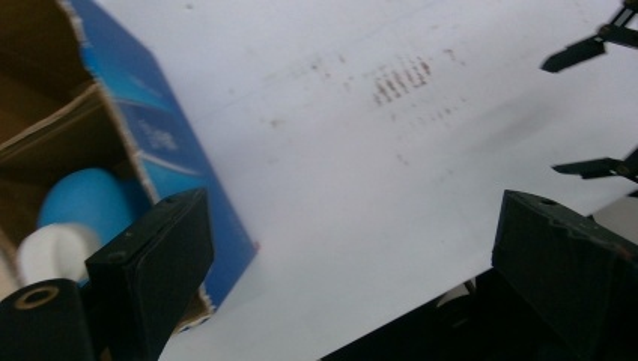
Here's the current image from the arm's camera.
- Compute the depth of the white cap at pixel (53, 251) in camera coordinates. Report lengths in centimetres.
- about 16 centimetres
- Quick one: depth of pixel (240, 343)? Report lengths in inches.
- about 14 inches
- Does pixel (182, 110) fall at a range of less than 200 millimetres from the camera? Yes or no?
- no
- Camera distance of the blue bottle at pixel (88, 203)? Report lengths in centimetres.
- about 19 centimetres
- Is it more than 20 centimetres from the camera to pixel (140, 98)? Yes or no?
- yes
